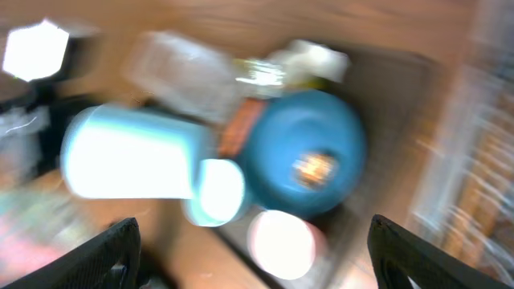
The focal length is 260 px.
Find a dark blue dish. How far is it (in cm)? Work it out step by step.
Location: (309, 124)
Endpoints: (254, 127), (355, 182)
Span in pixels = sqrt((355 - 254)^2 + (182 - 127)^2) = 115 px
Actual span ≈ 19.2 cm
Depth = focal length * actual span / span in pixels = 260 * 19.2 / 115 = 43.4 cm
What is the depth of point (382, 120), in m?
0.391
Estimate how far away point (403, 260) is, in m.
0.067
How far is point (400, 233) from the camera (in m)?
0.074
